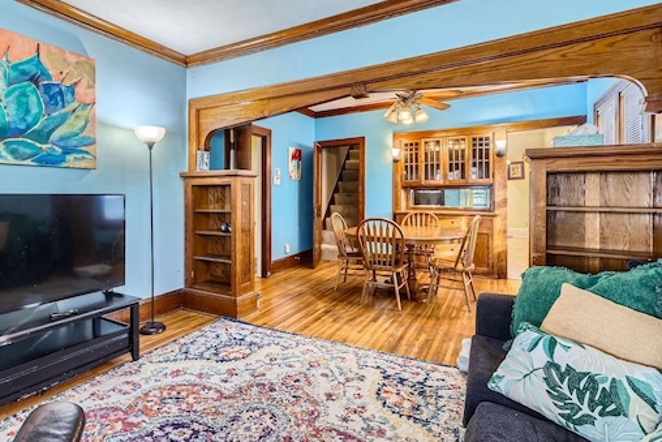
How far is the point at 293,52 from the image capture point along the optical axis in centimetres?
332

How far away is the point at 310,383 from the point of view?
7.78ft

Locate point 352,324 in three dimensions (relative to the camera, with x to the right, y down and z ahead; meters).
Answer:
(0.18, 0.94, 3.49)

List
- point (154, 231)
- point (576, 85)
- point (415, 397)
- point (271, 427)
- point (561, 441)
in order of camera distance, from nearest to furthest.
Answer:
point (561, 441) → point (271, 427) → point (415, 397) → point (154, 231) → point (576, 85)

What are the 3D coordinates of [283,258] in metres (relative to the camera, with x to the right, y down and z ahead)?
(-0.79, 0.60, 5.99)

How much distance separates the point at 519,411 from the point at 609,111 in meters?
3.98

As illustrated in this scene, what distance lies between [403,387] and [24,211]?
2.58 meters

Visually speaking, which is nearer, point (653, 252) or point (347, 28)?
point (653, 252)

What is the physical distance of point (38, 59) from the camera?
8.29 ft

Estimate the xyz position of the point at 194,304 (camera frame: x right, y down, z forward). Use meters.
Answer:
(-1.42, 0.86, 3.77)

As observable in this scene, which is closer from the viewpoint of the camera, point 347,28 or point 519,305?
point 519,305

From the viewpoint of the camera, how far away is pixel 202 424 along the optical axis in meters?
1.93

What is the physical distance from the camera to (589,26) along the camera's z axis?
237 cm

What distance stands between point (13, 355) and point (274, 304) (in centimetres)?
235

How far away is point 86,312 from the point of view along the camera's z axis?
93.3 inches

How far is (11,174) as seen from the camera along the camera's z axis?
7.96 ft

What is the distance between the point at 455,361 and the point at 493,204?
327 cm

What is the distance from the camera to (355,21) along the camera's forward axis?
301cm

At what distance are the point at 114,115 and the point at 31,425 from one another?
116 inches

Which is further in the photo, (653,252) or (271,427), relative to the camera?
(653,252)

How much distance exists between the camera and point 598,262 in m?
2.37

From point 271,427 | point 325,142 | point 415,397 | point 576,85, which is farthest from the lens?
point 325,142

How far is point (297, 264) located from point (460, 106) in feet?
11.6
